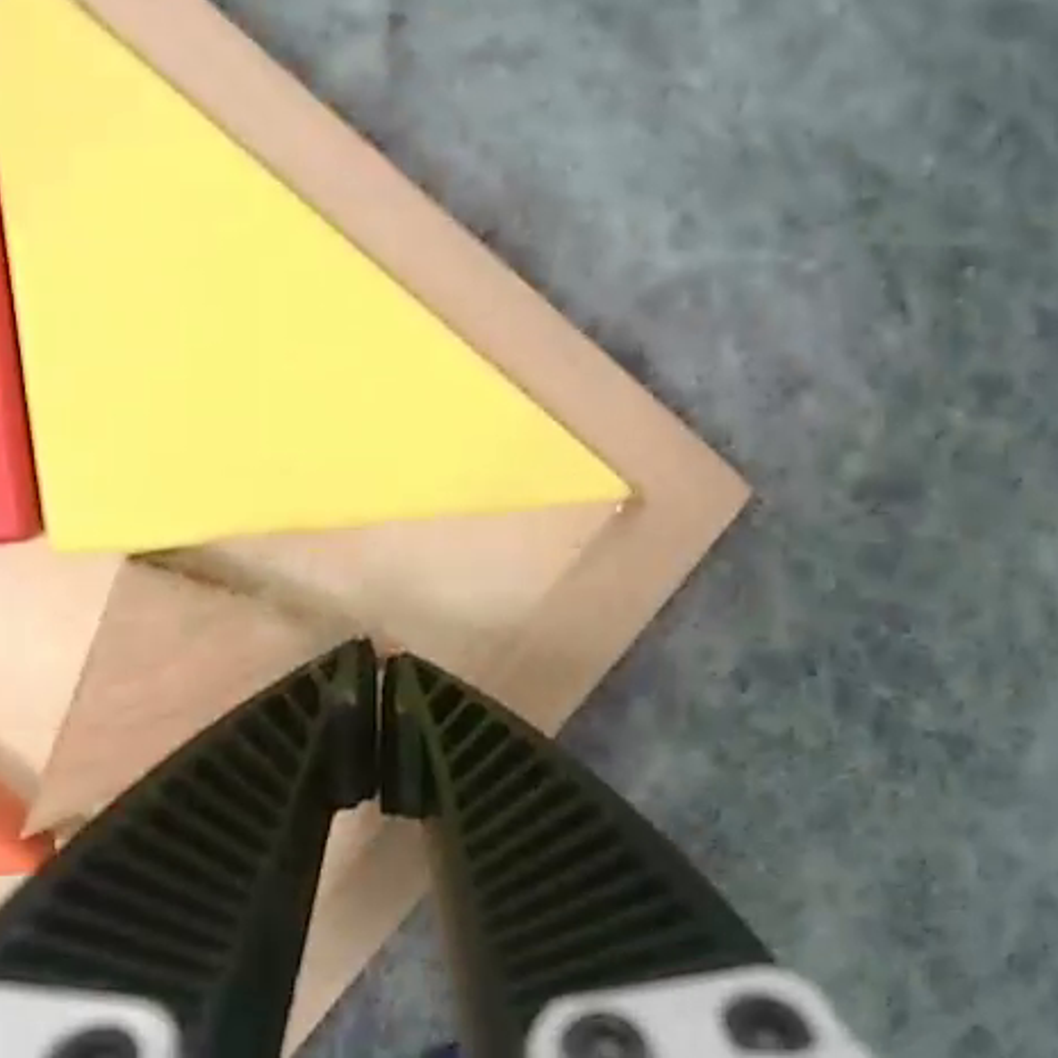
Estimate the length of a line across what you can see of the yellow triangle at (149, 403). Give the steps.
Physical size: about 4.6 cm
Endpoints: (46, 522), (315, 214)
Apparent size = sqrt((315 - 46)^2 + (522 - 214)^2) = 409 px
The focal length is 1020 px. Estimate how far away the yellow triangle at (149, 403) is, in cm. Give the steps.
Distance = focal length * physical size / apparent size = 1020 * 4.6 / 409 = 11.5 cm
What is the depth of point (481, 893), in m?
0.090
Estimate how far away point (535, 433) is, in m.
0.121
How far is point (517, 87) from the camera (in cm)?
12.6
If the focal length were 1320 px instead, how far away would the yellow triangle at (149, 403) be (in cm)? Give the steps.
Distance = focal length * physical size / apparent size = 1320 * 4.6 / 409 = 14.8 cm
